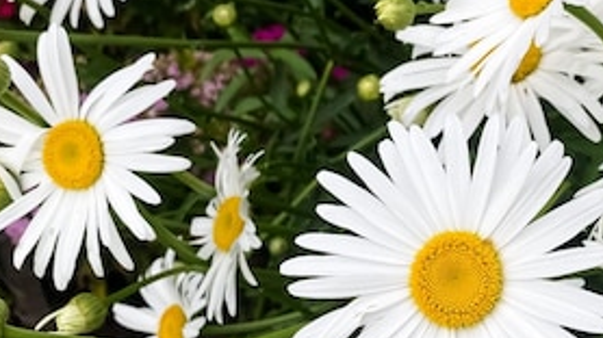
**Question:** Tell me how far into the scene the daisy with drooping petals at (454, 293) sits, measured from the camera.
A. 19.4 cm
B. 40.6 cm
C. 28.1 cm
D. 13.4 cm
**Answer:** B

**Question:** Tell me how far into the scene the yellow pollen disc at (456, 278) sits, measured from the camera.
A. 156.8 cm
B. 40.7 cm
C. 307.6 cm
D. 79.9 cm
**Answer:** B

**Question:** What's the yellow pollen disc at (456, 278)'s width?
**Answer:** 2.2 cm

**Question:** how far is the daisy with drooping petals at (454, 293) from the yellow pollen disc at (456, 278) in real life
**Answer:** 0.4 cm

